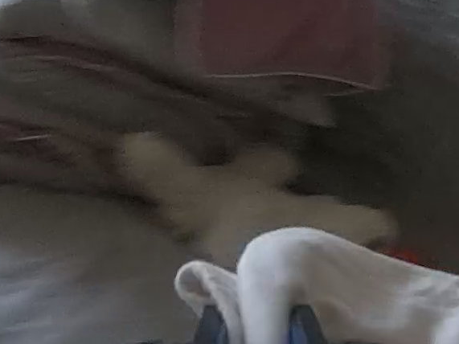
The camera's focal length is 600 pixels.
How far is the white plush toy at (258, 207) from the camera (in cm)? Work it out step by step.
True size ≈ 27.7 cm
Opposite edges: (142, 195), (391, 221)
Size in the image = √((391 − 142)² + (221 − 195)²) = 250 px
Depth = focal length × true size ÷ size in the image = 600 × 27.7 ÷ 250 = 66.5 cm
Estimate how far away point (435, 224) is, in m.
0.830
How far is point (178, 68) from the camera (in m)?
0.660
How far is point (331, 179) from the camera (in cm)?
95.0
